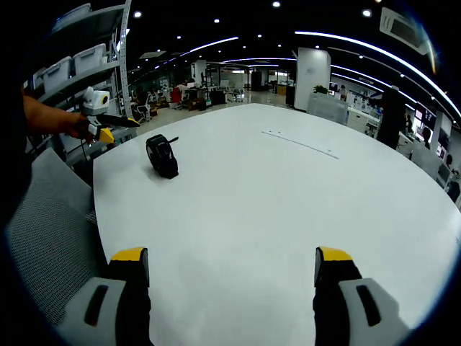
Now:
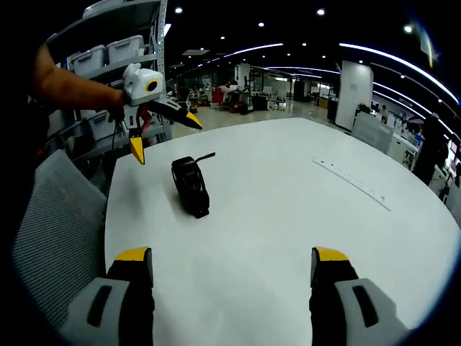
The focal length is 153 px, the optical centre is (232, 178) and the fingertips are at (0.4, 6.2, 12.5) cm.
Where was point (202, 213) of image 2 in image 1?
[173, 174]
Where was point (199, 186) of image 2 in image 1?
[169, 152]
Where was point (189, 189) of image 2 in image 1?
[161, 156]
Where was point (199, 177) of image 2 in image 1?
[168, 146]
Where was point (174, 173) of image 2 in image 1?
[149, 147]
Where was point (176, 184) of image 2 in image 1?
[151, 158]
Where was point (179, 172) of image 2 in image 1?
[153, 145]
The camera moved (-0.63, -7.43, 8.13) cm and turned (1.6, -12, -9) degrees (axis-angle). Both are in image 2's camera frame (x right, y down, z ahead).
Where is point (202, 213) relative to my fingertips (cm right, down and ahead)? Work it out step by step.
Same point in image 1: (173, 174)
Lens distortion: small
Without the rotation = (173, 174) rotated by (-1.6, 12, 9) degrees = (208, 172)
Parallax in y = 172 − 213 = -41 px
Pixels from centre = 172 − 178 = -6 px
Depth = (focal length × move down − pixels from centre × move ahead) / parallax = (153 × (-7.43) − (-6) × 8.13) / (-41) = (-1136.79 − (-48.78)) / (-41) = -1088.01 / (-41) = 26.5 cm
Right of the camera ≈ -5.4 cm
Down from the camera ≈ 6.2 cm
From the fingertips = (right, down, depth) − fingertips = (-5.4, 6.2, 26.5) − (0.4, 6.2, 12.5) = (-5.8, 0.0, 14.0) cm
Would the fingertips close on that exact spot? no
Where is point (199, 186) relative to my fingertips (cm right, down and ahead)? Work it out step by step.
Same point in image 1: (169, 152)
Lens distortion: too large to triangulate
Estimated depth ≈ 24.8 cm
Right of the camera = (x − centre x) × depth / focal length = (199 − 232) × 24.8 / 153 = -5.3 cm
Down from the camera = (y − centre y) × depth / focal length = (186 − 178) × 24.8 / 153 = 1.3 cm
From the fingertips = (right, down, depth) − fingertips = (-5.3, 1.3, 24.8) − (0.4, 6.2, 12.5) = (-5.7, -4.9, 12.3) cm
Would the fingertips close on that exact spot? no
